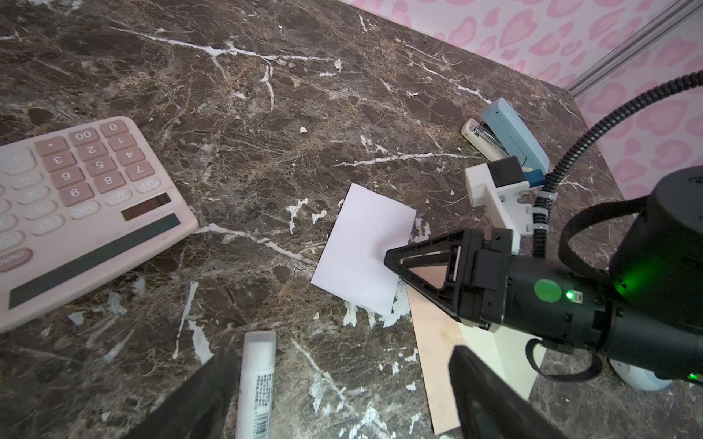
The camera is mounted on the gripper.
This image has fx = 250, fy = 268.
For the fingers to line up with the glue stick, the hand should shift 2.5 in left.
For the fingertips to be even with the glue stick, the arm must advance 2.9 in.
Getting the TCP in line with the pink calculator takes 7.3 in left and 0.4 in up.
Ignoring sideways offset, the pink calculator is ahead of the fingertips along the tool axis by 4.4 in.
